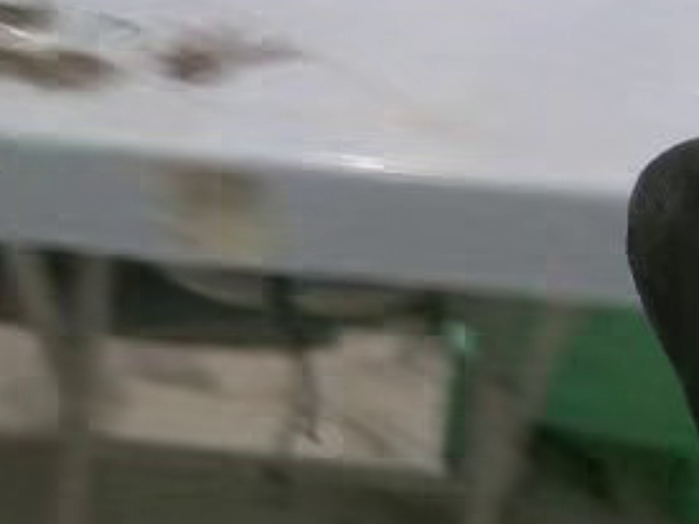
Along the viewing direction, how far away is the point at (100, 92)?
Maybe 35.2 cm.
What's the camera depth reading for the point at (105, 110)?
That's 33.9 cm.
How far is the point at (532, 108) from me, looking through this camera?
36.9 cm from the camera.
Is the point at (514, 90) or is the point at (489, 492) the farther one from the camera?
That's the point at (489, 492).
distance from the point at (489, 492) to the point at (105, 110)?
They're about 58.5 cm apart.
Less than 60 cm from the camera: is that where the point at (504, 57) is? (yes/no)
yes
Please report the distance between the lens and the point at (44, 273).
77.5 cm from the camera.
